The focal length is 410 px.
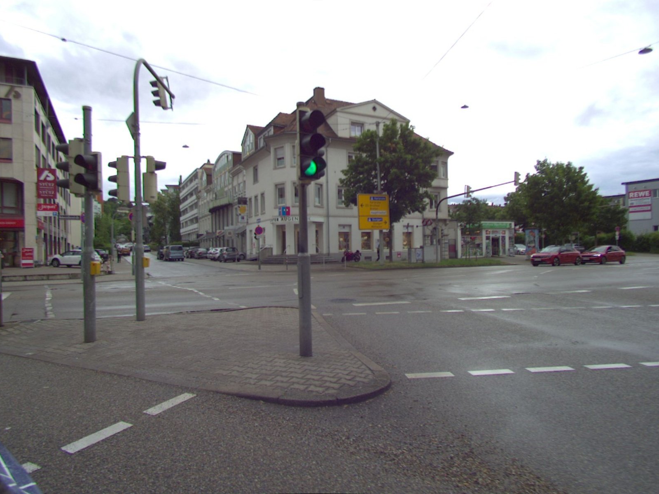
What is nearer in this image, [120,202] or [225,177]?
[120,202]

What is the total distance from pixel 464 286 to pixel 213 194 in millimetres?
58556

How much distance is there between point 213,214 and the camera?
213 feet

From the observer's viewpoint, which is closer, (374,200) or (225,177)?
(374,200)

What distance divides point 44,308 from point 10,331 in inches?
158

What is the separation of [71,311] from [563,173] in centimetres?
4421

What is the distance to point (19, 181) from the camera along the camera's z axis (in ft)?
104

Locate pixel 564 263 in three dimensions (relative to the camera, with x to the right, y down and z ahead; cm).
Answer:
(1652, 111, 2932)

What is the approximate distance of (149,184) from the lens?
306 inches

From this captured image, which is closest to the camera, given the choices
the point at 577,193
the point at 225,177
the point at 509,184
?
the point at 509,184

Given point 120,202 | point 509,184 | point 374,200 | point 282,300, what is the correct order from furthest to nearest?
point 374,200 > point 509,184 > point 282,300 > point 120,202

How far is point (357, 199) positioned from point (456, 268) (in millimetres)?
9323

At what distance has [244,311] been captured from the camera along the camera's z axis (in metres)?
9.57

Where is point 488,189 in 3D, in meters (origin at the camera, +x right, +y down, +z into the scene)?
(10.86, -3.79, 28.30)

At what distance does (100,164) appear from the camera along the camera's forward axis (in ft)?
19.6

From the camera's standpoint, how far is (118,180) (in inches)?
300

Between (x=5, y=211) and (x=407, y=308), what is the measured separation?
37163 millimetres

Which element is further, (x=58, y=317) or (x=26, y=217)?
(x=26, y=217)

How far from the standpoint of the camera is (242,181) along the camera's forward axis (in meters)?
52.0

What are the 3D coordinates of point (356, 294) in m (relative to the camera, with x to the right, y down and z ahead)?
(0.82, 1.42, 12.48)

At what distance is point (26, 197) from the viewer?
1260 inches

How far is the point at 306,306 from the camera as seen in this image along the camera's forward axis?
33.5 ft

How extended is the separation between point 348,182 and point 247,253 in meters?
19.5
